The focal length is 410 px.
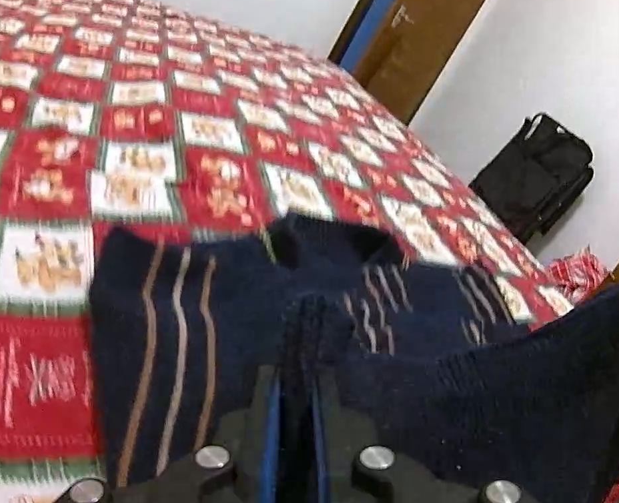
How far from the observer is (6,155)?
303 millimetres

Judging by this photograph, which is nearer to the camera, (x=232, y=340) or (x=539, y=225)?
(x=232, y=340)

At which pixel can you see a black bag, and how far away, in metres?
(541, 174), 1.962 metres

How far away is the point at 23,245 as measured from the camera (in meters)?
0.244

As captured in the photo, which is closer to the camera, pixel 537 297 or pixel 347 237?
pixel 347 237

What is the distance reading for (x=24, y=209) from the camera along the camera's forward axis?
26.8 cm

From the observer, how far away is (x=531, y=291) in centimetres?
60.8

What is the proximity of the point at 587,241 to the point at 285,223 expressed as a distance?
210.9 cm

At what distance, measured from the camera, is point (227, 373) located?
214 millimetres

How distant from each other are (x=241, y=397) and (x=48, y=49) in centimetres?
65.6

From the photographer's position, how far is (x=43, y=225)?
0.268 meters

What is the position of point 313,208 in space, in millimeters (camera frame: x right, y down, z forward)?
(4, -50, 472)

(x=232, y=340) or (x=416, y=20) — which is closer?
(x=232, y=340)

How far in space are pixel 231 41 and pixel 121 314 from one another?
107.3 cm

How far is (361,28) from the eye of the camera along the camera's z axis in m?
2.323

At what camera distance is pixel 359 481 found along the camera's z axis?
6.8cm

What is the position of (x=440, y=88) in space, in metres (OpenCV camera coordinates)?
(0.997, -1.246, 2.824)

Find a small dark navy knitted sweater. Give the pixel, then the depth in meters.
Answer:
[201,327], 0.231 meters

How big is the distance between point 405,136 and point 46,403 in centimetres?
95.3
